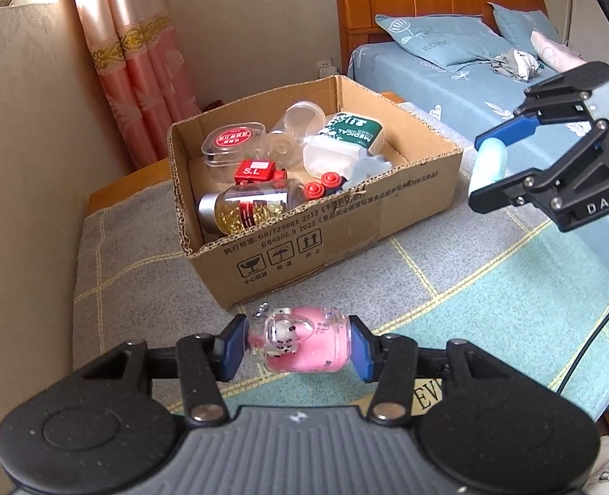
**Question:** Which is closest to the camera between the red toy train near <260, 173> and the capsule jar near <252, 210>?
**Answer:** The capsule jar.

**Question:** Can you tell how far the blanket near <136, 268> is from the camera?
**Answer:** About 29.1 centimetres.

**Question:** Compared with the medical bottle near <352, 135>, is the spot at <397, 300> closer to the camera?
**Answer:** Yes.

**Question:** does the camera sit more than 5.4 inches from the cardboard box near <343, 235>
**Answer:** Yes.

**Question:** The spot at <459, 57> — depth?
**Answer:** About 91.3 centimetres.

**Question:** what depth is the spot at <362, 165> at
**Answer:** About 25.2 centimetres.

